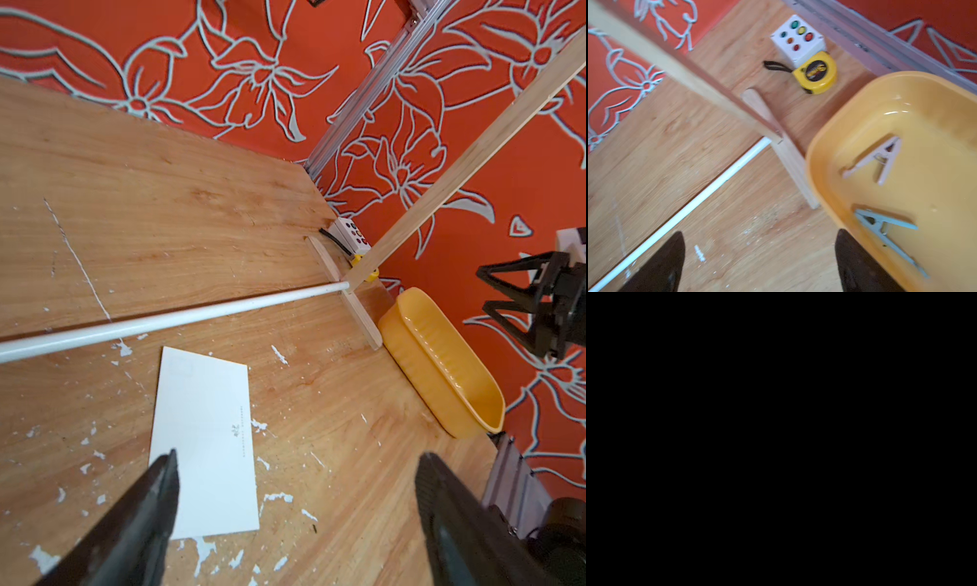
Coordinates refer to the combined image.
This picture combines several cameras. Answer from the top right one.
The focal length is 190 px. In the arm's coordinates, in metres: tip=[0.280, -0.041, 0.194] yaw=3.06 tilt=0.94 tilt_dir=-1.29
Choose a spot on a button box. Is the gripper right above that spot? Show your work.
Button box: at (798, 38)
Going straight down, the gripper lands at: (824, 227)
Error right in the picture ≈ -0.007 m
Error up in the picture ≈ 0.265 m
Picture right, in the arm's axes = (cos(yaw), sin(yaw)) = (cos(3.06), sin(3.06)) = (-0.997, 0.082)
Picture up, in the arm's axes = (-sin(yaw), cos(yaw)) = (-0.082, -0.997)
Move = error right · picture right + error up · picture up = -0.007 · (-0.997, 0.082) + 0.265 · (-0.082, -0.997) = (-0.015, -0.265) m
New position = tip + move = (0.280, -0.041) + (-0.015, -0.265) = (0.265, -0.306) m
Distance to move = √((-0.015)² + (-0.265)²) = 0.265 m
Lined up (within 0.02 m)? 0.265 ≥ 0.02, so no
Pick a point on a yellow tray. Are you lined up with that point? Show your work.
Yellow tray: at (909, 77)
Going straight down, the gripper lands at: (824, 227)
Error right in the picture ≈ 0.111 m
Error up in the picture ≈ 0.137 m
Picture right, in the arm's axes = (cos(yaw), sin(yaw)) = (cos(3.06), sin(3.06)) = (-0.997, 0.082)
Picture up, in the arm's axes = (-sin(yaw), cos(yaw)) = (-0.082, -0.997)
Move = error right · picture right + error up · picture up = 0.111 · (-0.997, 0.082) + 0.137 · (-0.082, -0.997) = (-0.122, -0.127) m
New position = tip + move = (0.280, -0.041) + (-0.122, -0.127) = (0.158, -0.168) m
Distance to move = √((-0.122)² + (-0.127)²) = 0.176 m
Lined up (within 0.02 m)? 0.176 ≥ 0.02, so no
